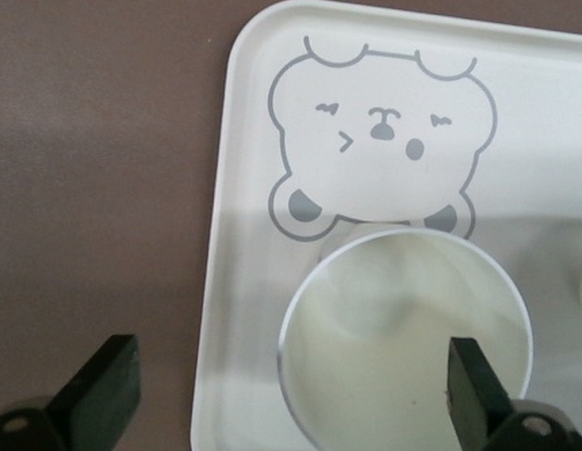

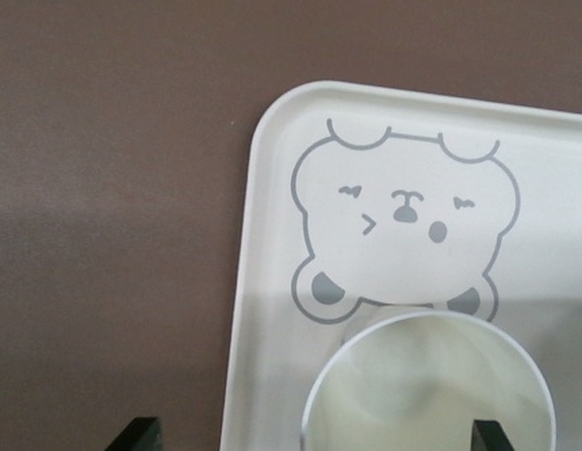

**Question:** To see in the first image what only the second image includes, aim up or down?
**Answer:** up

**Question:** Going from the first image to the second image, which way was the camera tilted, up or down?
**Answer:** up

